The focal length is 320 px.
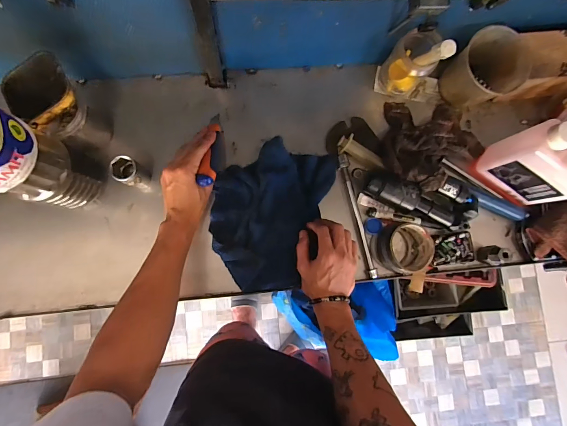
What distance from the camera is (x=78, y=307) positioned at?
1.857ft

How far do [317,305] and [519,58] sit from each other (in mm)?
546

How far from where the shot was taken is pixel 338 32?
0.539 m

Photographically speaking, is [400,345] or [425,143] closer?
[425,143]

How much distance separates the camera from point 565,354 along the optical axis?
4.976 ft

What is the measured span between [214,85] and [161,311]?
16.40 inches

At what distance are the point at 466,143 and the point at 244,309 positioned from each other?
1085mm

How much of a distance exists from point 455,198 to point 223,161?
1.407 feet

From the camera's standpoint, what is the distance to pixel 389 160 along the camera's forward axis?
23.42 inches

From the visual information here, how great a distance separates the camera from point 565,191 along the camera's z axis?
1.693 ft

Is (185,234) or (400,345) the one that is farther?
(400,345)

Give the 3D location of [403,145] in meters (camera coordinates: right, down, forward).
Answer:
(0.223, -0.124, 0.599)

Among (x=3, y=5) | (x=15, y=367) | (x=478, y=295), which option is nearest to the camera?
(x=3, y=5)

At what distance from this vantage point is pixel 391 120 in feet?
2.019

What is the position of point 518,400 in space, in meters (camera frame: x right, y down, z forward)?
(1.074, 0.856, 1.484)

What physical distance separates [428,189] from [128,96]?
1.911 feet

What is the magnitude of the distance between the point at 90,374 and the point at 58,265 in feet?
1.010

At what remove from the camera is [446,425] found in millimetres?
1448

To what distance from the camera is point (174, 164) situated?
20.12 inches

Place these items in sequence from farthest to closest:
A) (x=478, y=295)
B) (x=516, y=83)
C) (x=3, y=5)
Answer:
(x=478, y=295) → (x=516, y=83) → (x=3, y=5)

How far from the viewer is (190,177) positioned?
511mm

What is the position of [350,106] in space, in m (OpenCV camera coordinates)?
(0.132, -0.209, 0.636)
